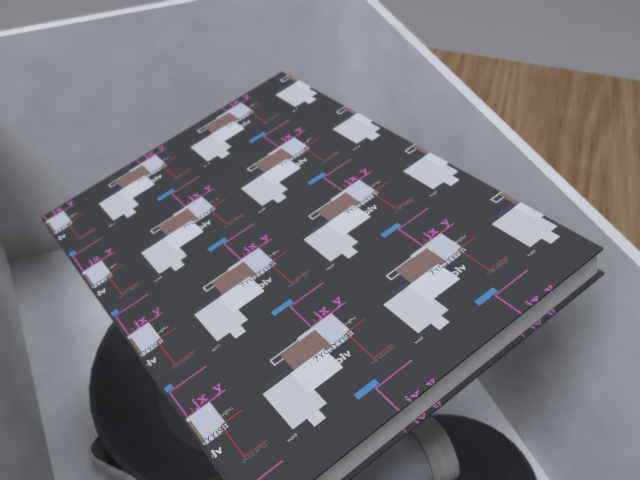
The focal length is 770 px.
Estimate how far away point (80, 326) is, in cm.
49.9
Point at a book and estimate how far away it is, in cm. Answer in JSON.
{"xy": [312, 279], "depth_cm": 30.9}
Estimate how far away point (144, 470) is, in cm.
39.6
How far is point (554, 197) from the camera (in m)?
0.350
